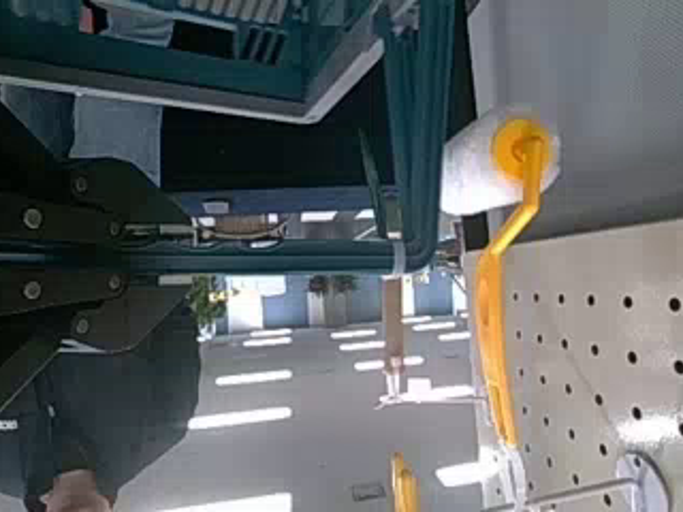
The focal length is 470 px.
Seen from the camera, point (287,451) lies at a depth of 358.5 centimeters.
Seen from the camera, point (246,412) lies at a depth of 396.2 centimeters.
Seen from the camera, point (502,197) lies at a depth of 20.2 centimeters.
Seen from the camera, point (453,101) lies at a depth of 43.8 centimeters.
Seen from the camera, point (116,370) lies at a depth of 126.0 centimeters.
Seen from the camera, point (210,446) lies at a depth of 366.1 centimeters.
